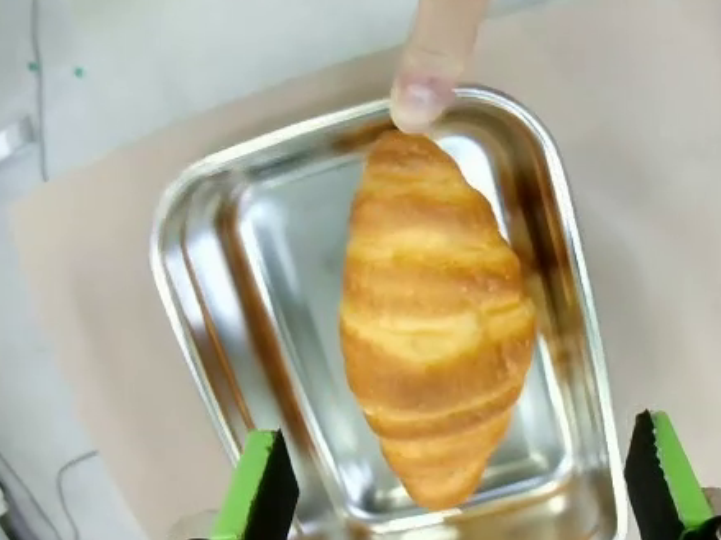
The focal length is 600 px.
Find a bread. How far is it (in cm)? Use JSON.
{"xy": [436, 317], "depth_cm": 18.5}
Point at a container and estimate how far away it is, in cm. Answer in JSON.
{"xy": [220, 289], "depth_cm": 20.2}
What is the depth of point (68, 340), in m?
0.245
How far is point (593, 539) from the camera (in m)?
0.208
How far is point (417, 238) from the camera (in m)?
0.186
